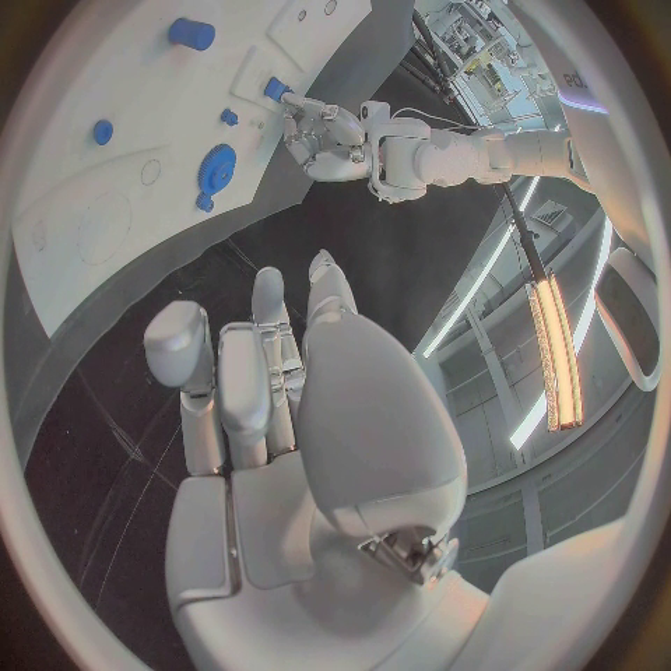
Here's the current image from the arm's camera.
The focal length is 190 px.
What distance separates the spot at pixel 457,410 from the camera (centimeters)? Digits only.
214.5
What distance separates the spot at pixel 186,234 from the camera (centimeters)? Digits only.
23.0
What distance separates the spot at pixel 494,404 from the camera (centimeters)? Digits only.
171.8
